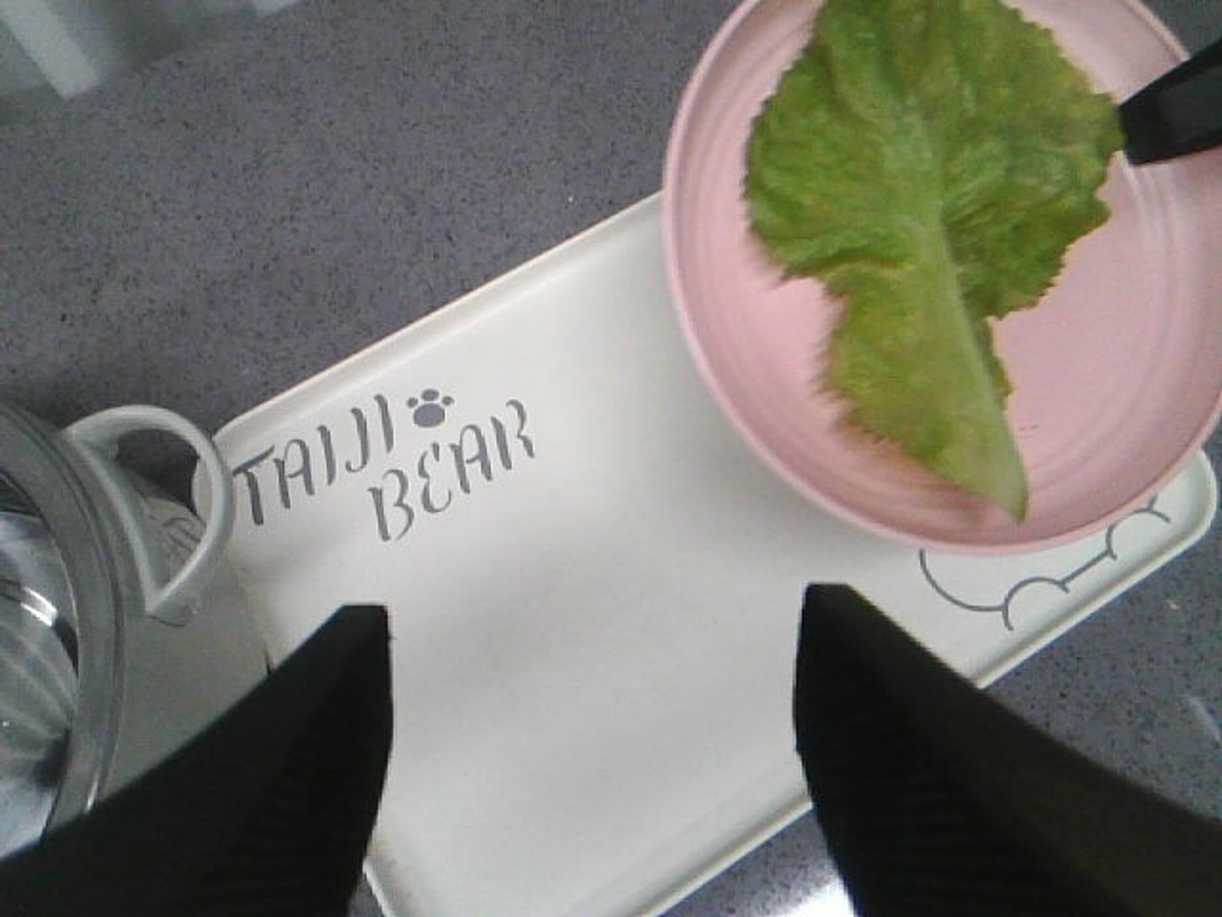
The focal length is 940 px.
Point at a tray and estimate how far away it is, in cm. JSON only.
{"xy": [524, 476], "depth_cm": 41.4}
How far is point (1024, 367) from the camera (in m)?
0.33
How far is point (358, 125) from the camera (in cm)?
50.3
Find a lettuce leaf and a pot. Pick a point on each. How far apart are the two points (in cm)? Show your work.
Lettuce leaf: pixel (930, 148), depth ≈ 30.9 cm
Pot: pixel (128, 639), depth ≈ 26.9 cm
Difference across the image ≈ 28.5 cm
Depth difference = 30.9 - 26.9 = 4.0 cm
Distance = sqrt(difference across the image^2 + depth difference^2) = sqrt(28.5^2 + 4.0^2) = 28.8 cm
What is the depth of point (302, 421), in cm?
43.1
